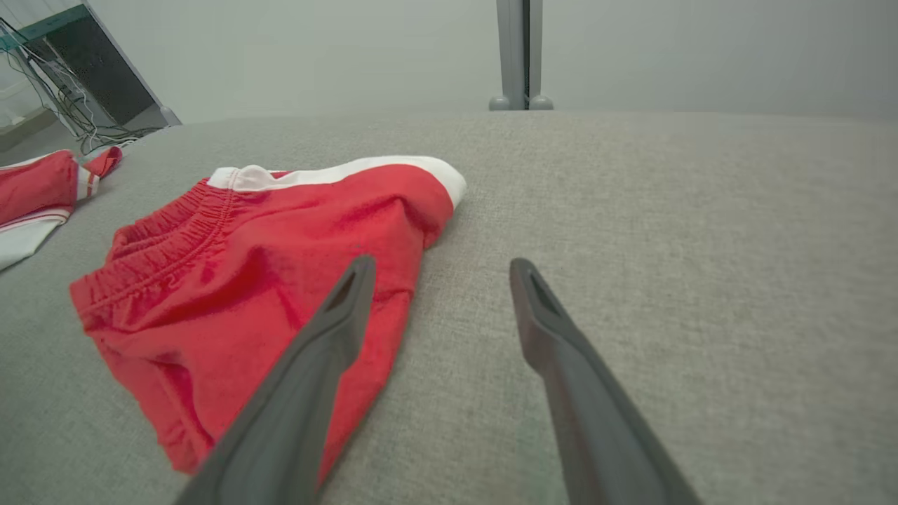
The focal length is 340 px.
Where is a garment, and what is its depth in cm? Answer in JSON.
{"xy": [207, 290], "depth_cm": 14.4}
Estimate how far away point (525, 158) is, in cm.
23.4
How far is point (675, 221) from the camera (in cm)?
17.0
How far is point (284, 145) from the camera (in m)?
0.326
